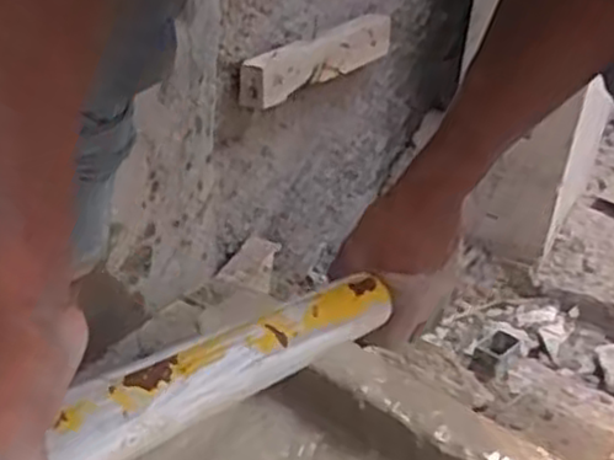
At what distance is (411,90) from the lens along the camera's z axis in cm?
144.7

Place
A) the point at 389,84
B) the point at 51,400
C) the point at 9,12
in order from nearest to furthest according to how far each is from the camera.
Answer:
1. the point at 51,400
2. the point at 9,12
3. the point at 389,84

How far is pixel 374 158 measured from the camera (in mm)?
1432

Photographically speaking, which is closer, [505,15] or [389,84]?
[505,15]

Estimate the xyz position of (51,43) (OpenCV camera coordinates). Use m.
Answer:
(-0.111, -0.081, 0.361)

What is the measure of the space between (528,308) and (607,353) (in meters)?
0.131

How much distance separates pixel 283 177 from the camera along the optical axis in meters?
1.248

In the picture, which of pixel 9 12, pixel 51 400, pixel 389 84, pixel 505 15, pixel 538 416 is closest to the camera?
pixel 51 400

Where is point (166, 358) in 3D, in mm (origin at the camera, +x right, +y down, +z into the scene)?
(-70, 64, 412)

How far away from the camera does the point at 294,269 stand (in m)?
1.348

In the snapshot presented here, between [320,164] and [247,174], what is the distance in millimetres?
175

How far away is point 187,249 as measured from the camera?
1.075m

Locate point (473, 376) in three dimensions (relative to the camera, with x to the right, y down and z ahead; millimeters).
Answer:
(222, 201, 1166)

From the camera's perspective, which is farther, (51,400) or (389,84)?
(389,84)

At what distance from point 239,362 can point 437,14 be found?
108.6 centimetres

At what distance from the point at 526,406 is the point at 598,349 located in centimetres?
21.4

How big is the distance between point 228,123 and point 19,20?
0.738 metres

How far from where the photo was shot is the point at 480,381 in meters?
1.166

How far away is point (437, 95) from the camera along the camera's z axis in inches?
59.11

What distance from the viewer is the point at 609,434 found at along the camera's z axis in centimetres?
114.9

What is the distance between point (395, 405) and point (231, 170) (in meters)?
0.429

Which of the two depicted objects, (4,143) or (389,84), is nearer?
(4,143)

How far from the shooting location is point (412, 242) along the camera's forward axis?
573 millimetres
